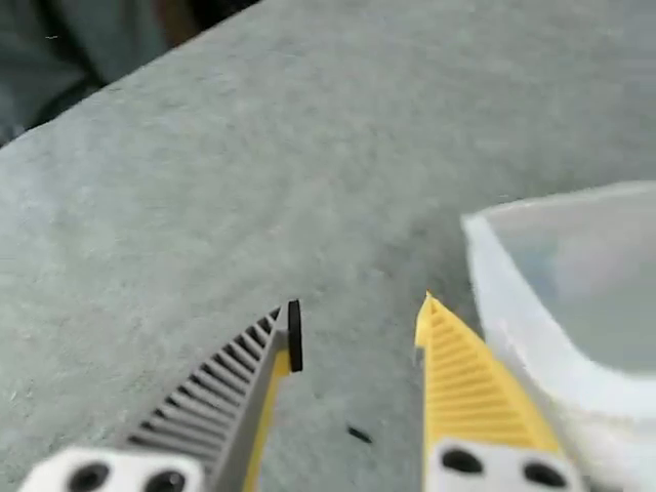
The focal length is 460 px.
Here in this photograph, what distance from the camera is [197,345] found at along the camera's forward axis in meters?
0.258

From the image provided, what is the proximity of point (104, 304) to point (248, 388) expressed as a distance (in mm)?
224

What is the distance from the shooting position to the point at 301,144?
30.9cm

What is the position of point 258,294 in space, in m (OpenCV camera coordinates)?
(-0.033, 0.030, 0.264)

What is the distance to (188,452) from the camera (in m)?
0.079

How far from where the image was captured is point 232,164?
31.5 centimetres

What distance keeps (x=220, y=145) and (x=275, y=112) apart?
45mm

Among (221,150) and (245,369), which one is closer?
(245,369)

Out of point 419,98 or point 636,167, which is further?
point 419,98

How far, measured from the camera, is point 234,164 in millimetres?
315

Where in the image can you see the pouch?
[574, 278]

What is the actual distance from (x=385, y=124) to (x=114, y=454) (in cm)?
26.0

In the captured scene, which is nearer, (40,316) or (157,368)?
(157,368)

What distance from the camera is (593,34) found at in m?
0.290

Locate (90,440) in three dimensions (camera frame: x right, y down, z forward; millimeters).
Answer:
(-120, 105, 247)

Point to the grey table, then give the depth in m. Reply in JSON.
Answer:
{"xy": [308, 133], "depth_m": 0.311}

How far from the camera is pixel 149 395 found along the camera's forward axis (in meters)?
0.252

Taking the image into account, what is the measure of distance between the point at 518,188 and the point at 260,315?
0.157 metres

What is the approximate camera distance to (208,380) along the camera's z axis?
9.6 cm
